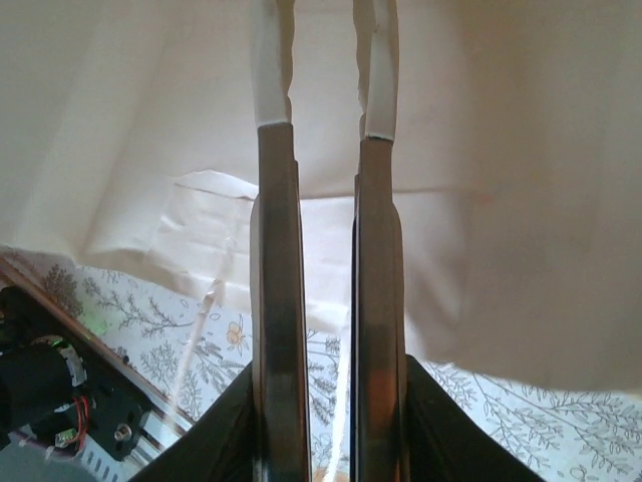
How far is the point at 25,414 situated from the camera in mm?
309

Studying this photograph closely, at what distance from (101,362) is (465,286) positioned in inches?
12.50

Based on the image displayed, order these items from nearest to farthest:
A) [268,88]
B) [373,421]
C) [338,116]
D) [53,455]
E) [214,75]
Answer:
[373,421] → [268,88] → [338,116] → [214,75] → [53,455]

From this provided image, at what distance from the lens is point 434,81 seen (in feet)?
0.746

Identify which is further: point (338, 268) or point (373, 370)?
point (338, 268)

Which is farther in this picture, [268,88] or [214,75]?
[214,75]

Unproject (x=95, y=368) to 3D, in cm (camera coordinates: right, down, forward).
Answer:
(-20.3, 11.0, 34.7)

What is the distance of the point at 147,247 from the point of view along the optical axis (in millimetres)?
320

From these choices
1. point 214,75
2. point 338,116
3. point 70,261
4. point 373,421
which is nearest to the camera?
point 373,421

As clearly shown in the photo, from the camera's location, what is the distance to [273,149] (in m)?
0.083

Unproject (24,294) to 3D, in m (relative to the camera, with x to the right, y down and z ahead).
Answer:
(-0.292, 0.049, 0.379)

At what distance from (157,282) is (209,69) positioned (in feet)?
0.567

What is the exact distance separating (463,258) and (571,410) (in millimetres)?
104

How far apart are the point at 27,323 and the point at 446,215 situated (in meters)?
0.397

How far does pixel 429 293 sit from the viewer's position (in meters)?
0.240

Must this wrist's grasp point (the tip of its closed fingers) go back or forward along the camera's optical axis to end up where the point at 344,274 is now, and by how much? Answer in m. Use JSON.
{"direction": "forward", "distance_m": 0.167}

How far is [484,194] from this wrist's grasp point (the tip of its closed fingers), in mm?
171

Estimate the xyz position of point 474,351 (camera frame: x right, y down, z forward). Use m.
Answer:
(0.093, 0.065, 0.237)

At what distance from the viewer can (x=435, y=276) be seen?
23.8cm

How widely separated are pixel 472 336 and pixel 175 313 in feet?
0.752

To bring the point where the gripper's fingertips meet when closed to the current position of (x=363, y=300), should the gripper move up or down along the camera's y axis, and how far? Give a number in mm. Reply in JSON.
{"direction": "up", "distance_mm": 21}

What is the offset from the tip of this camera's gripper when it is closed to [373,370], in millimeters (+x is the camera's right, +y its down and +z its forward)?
(8, -8, -22)

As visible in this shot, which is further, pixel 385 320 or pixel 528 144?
pixel 528 144

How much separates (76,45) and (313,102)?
0.719ft

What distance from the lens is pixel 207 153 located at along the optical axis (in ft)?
0.958

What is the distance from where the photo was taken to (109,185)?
0.330 metres

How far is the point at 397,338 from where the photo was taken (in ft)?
0.250
